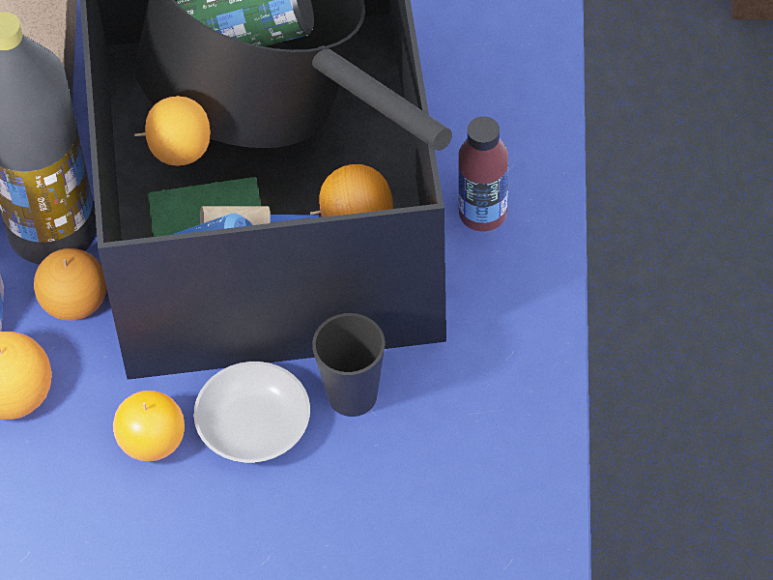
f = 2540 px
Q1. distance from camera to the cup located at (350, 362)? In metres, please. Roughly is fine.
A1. Estimated at 2.3 metres.

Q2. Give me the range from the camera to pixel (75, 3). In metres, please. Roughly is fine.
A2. Approximately 2.6 metres.

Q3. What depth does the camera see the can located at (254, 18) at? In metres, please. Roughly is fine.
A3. Maybe 2.4 metres.

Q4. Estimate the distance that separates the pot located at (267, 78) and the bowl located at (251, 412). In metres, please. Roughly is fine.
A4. About 0.3 metres.

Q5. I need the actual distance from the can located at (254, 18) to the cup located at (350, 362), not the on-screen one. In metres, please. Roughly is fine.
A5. They're about 0.3 metres apart.

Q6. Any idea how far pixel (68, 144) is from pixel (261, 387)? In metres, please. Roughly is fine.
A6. It comes to 0.3 metres.

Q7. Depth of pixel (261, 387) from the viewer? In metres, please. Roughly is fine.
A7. Depth: 2.3 metres.

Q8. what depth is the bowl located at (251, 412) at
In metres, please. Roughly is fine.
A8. The depth is 2.3 metres.

